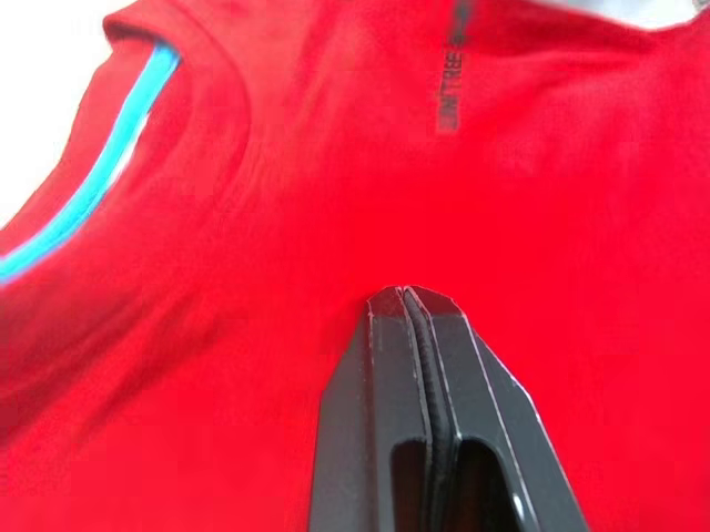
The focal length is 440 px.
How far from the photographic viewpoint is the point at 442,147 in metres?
0.12

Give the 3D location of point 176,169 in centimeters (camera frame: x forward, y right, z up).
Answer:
(11.8, -4.9, 2.6)

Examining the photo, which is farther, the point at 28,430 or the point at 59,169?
the point at 59,169

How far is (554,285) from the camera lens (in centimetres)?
10.0

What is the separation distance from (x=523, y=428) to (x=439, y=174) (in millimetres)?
73

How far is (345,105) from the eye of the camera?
0.409 feet

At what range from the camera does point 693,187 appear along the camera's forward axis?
0.11 meters

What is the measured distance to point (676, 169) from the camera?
0.11 meters

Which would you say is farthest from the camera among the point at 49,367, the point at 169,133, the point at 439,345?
the point at 169,133

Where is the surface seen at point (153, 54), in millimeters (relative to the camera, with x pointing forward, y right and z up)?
(137, -64, 67)

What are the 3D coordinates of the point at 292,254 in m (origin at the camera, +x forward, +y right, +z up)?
(0.105, -0.015, 0.003)

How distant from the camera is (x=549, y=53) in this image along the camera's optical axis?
13.1cm

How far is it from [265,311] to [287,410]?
0.074ft

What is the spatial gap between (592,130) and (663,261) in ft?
0.14

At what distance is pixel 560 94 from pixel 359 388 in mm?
109

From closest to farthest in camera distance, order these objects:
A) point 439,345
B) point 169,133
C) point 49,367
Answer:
point 439,345, point 49,367, point 169,133

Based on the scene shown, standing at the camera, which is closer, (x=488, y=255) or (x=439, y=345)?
(x=439, y=345)

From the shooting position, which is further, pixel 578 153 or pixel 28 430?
pixel 578 153

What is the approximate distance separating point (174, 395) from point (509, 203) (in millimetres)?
91

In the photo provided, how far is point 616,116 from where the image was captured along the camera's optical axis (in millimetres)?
120

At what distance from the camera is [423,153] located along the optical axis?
0.386ft

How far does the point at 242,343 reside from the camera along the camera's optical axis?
95 mm

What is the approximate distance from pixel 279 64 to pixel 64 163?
0.07 m
